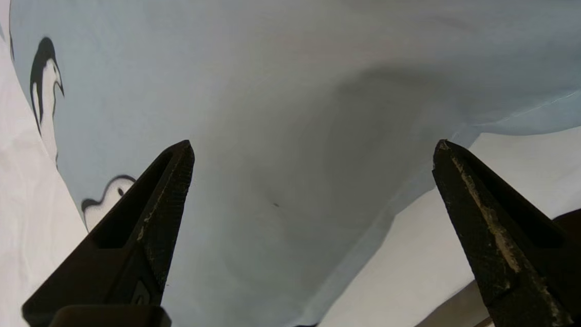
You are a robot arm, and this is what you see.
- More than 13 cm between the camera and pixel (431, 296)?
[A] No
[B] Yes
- [B]
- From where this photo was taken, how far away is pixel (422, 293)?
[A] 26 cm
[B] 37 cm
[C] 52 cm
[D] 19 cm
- [A]
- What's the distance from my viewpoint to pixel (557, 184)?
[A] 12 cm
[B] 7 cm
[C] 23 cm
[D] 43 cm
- [C]
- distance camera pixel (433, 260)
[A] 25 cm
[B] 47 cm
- [A]
